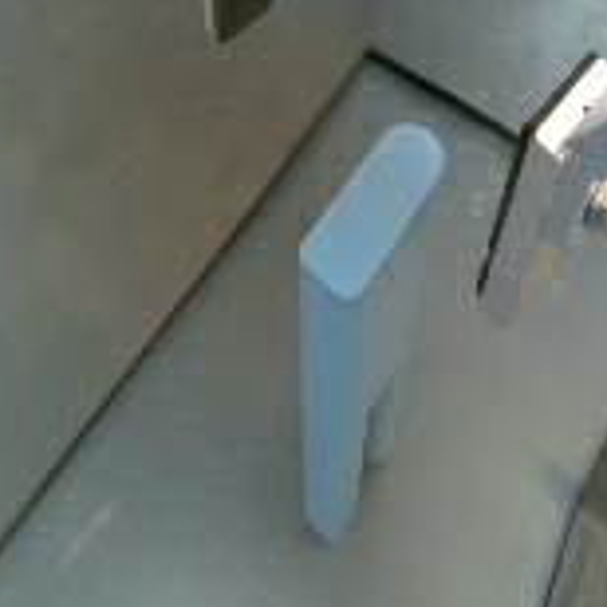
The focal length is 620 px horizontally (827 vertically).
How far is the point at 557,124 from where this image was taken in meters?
0.102

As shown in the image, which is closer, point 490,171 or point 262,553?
point 262,553

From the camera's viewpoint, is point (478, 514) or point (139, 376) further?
point (139, 376)

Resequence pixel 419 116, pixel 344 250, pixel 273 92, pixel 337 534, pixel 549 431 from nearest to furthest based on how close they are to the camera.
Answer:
pixel 344 250 → pixel 337 534 → pixel 549 431 → pixel 273 92 → pixel 419 116

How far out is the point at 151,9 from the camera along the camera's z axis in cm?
31.5

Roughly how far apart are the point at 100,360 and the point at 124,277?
32 mm

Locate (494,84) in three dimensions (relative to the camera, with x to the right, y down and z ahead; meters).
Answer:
(0.120, -0.103, 0.378)

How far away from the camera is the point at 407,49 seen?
40.0 cm

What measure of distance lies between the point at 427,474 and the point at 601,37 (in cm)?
22.0

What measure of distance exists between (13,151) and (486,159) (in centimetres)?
26.5

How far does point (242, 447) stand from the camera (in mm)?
304

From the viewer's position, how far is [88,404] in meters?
0.302

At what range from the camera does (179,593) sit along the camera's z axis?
0.276 meters

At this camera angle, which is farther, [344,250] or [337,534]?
[337,534]

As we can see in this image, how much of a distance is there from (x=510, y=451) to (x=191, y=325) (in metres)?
0.169

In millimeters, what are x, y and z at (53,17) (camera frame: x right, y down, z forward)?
(-118, -101, 286)

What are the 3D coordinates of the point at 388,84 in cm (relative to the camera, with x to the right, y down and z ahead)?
(5.7, -11.0, 40.6)

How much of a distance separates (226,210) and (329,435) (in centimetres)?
15.8

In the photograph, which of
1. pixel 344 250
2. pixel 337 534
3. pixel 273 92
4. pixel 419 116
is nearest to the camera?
pixel 344 250

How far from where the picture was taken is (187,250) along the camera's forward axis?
0.331 metres

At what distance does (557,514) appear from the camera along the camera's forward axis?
28.7cm

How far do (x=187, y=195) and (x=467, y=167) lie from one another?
0.171m

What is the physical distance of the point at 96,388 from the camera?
0.997 ft
